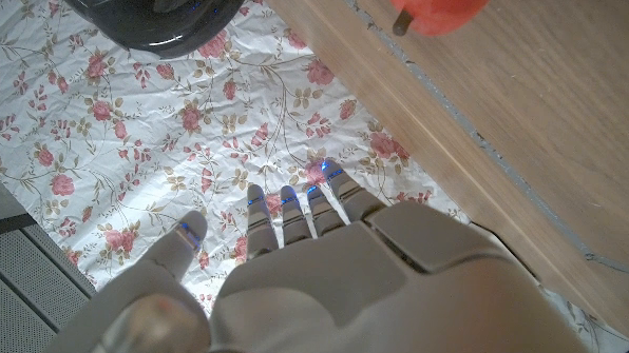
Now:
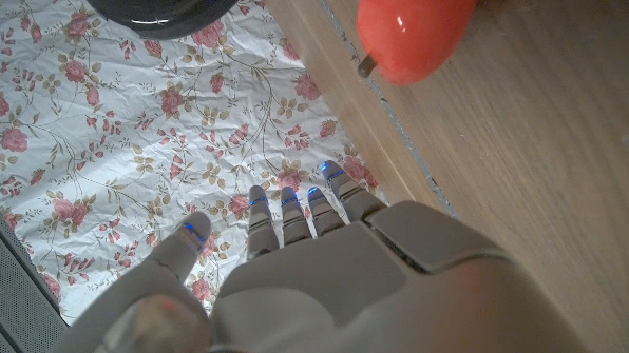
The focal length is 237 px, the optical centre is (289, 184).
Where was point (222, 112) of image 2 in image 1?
[240, 117]
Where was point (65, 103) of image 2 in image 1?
[98, 142]
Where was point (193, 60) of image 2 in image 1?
[204, 73]
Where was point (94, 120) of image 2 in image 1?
[125, 152]
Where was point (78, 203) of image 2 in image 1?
[126, 231]
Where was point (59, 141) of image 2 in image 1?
[99, 178]
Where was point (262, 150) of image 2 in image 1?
[285, 145]
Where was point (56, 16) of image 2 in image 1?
[76, 64]
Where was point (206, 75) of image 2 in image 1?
[218, 84]
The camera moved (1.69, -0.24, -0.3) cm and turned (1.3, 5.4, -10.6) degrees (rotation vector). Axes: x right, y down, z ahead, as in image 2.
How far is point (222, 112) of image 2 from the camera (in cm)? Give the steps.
Same point in image 1: (240, 117)
Lens distortion: small
Corrected for the turn = (240, 117) rotated by (-1.3, -5.4, 10.6) degrees = (230, 111)
Shift in x = 230 - 222 = 8 px, too small to triangulate
Estimated depth ≈ 54.5 cm
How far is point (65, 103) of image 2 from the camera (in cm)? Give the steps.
Same point in image 1: (98, 142)
Lens distortion: small, but non-square pixels can throw off triangulation
Estimated depth ≈ 57.1 cm
